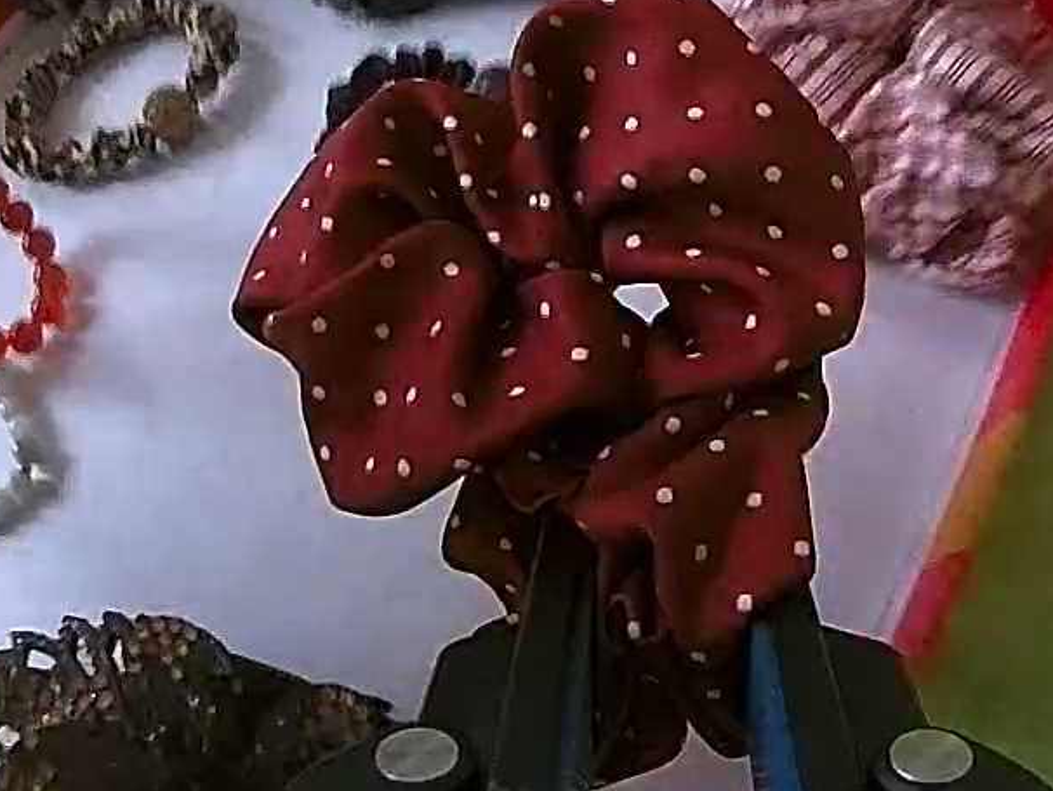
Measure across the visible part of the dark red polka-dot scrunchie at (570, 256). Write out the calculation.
Actual size: about 5.8 cm
Edges: (457, 496), (832, 133)
Size in pixels = sqrt((832 - 457)^2 + (496 - 133)^2) = 522 px
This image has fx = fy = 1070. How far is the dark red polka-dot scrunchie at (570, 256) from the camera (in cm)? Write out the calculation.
Distance = focal length * actual size / size in pixels = 1070 * 5.8 / 522 = 11.9 cm
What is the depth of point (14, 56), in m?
0.249
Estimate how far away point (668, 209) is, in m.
0.116
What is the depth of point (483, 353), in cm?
11.2
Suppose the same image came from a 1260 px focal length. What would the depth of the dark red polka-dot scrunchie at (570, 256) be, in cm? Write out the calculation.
Distance = focal length * actual size / size in pixels = 1260 * 5.8 / 522 = 14.0 cm
